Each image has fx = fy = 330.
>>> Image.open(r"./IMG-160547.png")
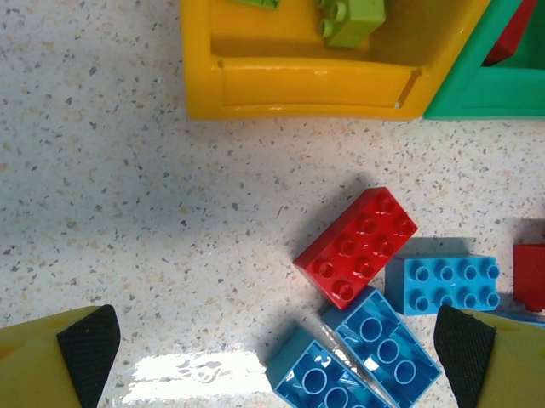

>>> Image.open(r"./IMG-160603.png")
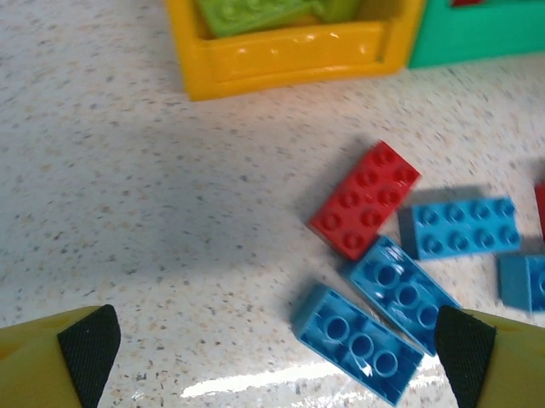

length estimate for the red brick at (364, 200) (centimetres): 6
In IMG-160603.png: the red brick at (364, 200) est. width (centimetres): 3
